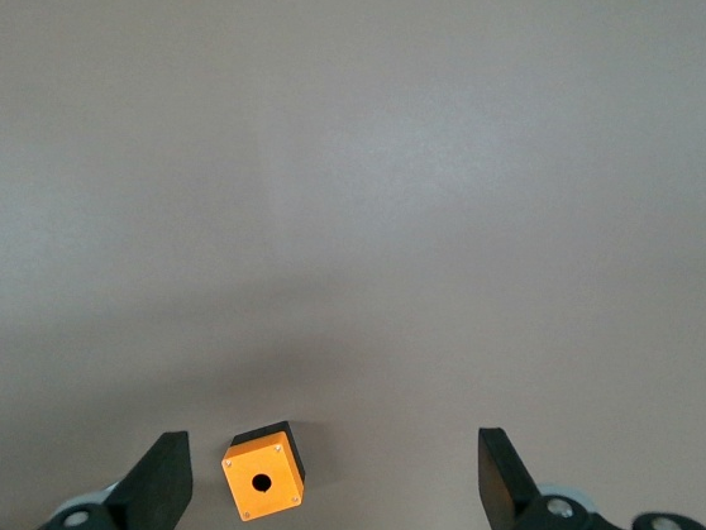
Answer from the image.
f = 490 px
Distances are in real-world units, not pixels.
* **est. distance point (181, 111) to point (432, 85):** 11.6 in
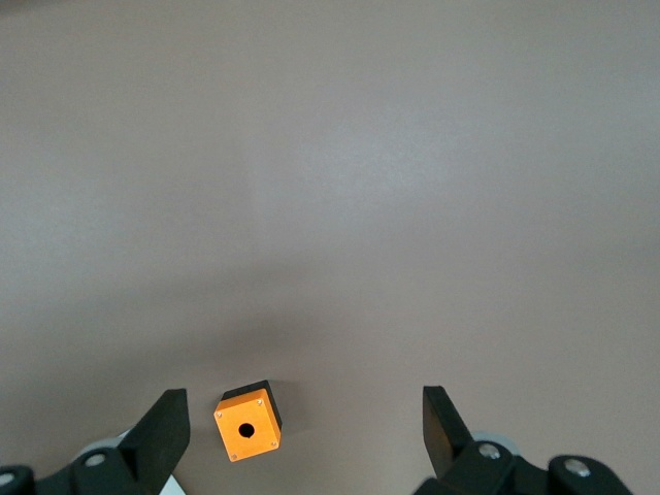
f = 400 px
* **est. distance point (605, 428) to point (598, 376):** 3.5 in
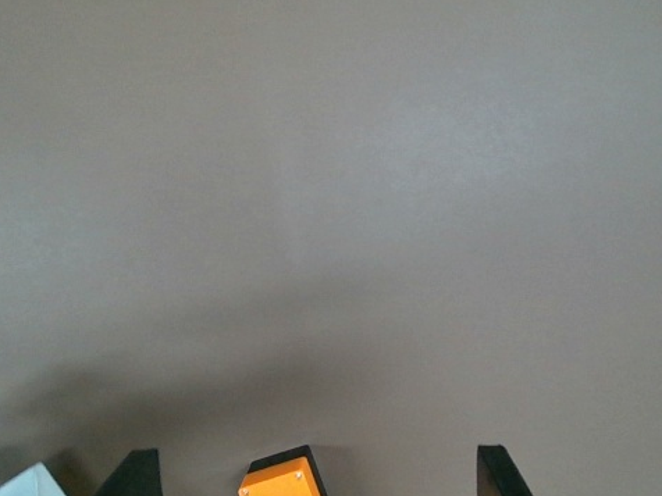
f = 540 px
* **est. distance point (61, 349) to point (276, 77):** 15.4 in
